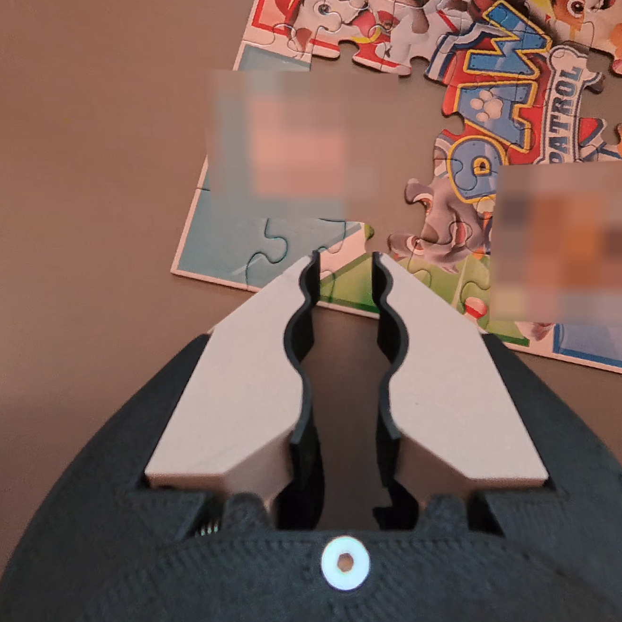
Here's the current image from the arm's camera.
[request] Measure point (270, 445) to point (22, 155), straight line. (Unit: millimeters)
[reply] The distance is about 180 millimeters.
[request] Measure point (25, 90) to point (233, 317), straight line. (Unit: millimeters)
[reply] The distance is about 163 millimeters.
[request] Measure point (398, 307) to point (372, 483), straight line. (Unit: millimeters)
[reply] The distance is about 84 millimeters.
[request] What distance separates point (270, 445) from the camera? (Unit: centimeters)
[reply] It's 7.0 centimeters away.
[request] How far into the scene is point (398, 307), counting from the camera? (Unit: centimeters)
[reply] Around 10.2 centimeters.
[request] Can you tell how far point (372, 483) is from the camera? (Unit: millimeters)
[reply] The camera is 150 millimeters from point (372, 483).
